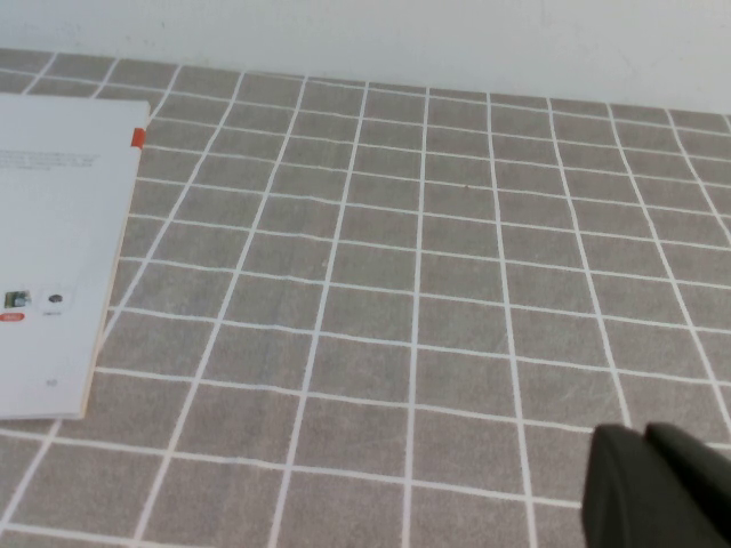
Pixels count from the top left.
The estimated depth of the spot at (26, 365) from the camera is 12 inches.
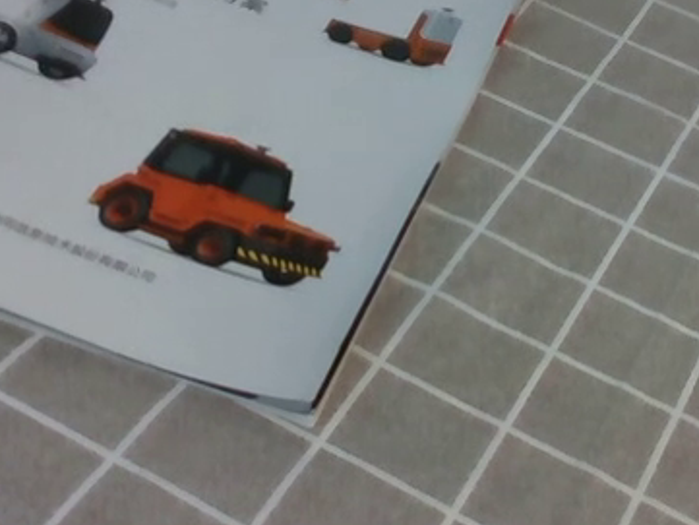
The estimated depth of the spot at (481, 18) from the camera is 22 inches.
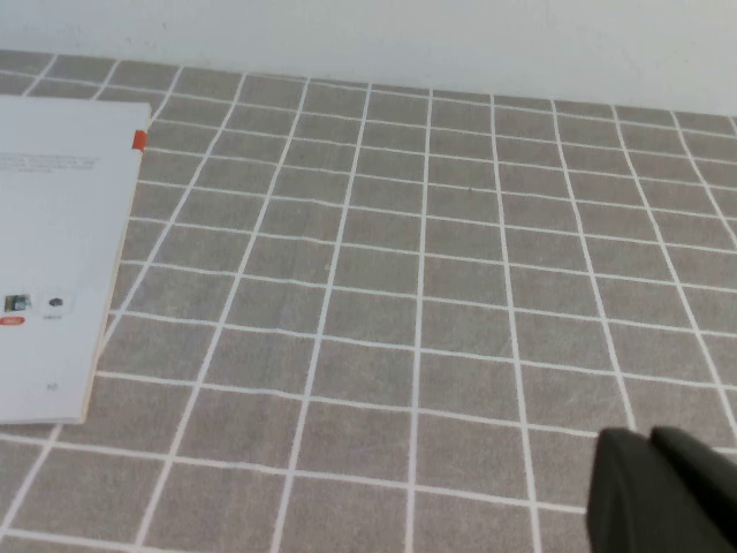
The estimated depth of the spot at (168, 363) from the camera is 13 inches.
